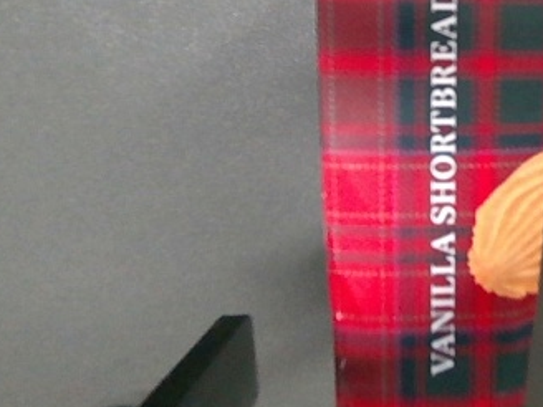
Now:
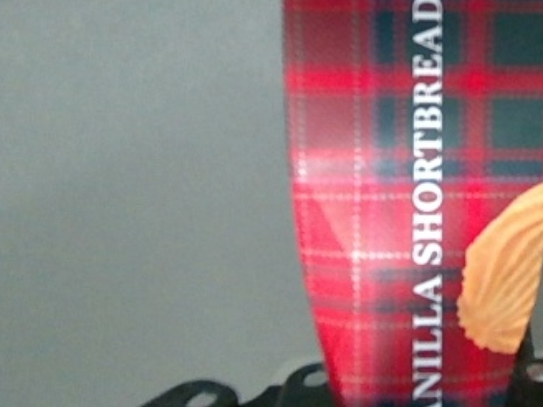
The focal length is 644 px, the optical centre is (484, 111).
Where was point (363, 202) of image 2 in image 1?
moved
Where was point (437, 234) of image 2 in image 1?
moved
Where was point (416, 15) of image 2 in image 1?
moved
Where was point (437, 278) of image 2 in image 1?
moved
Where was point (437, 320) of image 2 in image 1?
moved
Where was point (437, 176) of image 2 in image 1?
moved
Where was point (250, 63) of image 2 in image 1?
[66, 17]
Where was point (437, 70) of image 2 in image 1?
moved
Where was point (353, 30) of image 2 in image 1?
moved
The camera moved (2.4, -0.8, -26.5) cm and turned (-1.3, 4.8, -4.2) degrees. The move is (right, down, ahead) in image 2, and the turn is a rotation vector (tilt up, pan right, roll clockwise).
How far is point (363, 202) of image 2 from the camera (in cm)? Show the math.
Same point in image 1: it moved, so can't triangulate
Depth by eye ≈ 9.5 cm
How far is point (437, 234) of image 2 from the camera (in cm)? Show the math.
Same point in image 1: it moved, so can't triangulate
Depth by eye ≈ 9.7 cm
